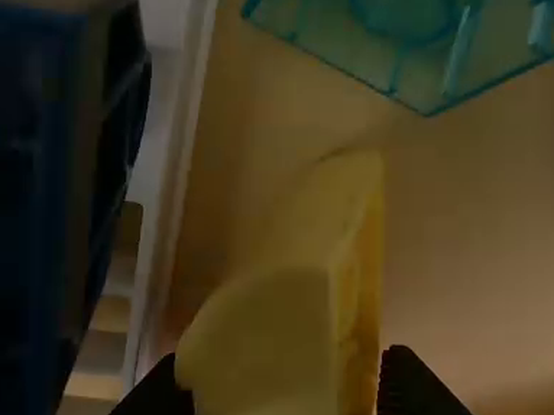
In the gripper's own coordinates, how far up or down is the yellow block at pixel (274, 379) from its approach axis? Up: 20 millimetres
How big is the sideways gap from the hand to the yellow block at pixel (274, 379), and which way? Left: 2 millimetres
